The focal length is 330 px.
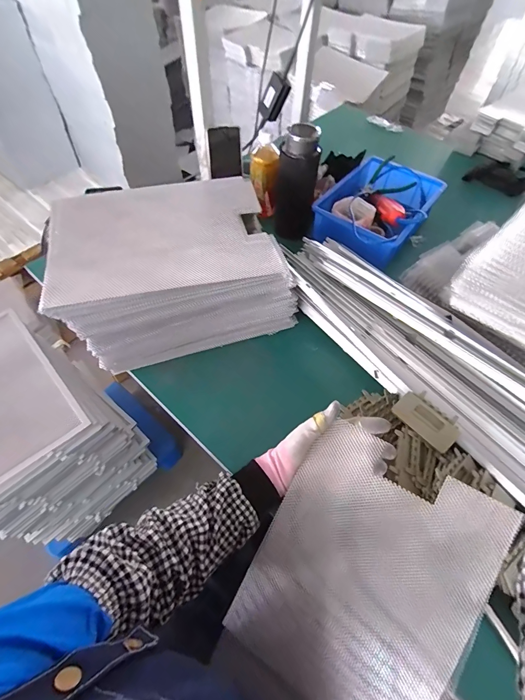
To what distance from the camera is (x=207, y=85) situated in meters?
1.45

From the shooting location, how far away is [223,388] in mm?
593

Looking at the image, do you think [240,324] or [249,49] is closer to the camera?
[240,324]

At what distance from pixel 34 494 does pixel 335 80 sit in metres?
1.65

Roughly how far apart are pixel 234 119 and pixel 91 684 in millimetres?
1929

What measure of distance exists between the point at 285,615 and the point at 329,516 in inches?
4.89

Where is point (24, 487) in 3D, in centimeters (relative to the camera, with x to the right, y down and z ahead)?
(-38.9, 22.5, 54.6)

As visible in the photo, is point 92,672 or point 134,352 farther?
point 134,352

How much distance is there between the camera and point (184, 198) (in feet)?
1.85

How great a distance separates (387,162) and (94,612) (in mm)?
971

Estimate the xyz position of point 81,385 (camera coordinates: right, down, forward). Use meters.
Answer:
(-0.477, 0.094, 0.884)

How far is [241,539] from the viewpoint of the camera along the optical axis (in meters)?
0.42

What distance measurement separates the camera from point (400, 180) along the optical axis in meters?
0.81

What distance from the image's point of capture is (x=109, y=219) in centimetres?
53.2

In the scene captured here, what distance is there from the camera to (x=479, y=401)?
0.48 metres

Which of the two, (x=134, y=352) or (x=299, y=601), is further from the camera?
(x=134, y=352)

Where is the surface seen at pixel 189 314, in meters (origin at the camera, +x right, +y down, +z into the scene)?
(-0.114, -0.055, 0.519)

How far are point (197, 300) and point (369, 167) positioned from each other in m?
0.62

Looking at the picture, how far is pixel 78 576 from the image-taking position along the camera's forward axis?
0.32m

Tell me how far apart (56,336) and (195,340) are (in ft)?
3.75

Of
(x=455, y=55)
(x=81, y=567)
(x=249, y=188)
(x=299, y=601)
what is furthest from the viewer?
(x=455, y=55)

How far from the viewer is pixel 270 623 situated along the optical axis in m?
0.41

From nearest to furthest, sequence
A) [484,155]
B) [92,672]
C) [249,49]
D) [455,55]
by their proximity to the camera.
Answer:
[92,672]
[484,155]
[249,49]
[455,55]
